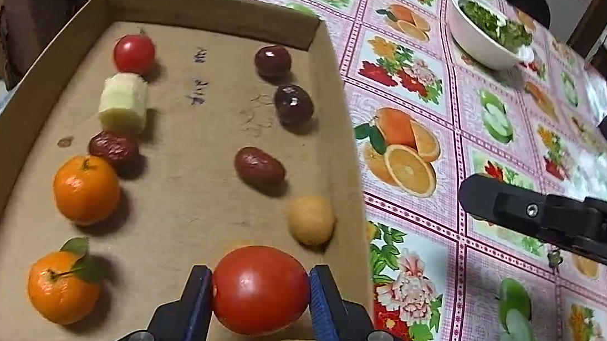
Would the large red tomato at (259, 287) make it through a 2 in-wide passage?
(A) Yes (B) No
(A)
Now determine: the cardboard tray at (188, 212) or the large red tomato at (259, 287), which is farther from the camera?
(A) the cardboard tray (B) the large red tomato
(A)
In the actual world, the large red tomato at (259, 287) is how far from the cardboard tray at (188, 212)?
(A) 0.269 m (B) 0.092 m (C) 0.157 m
(B)
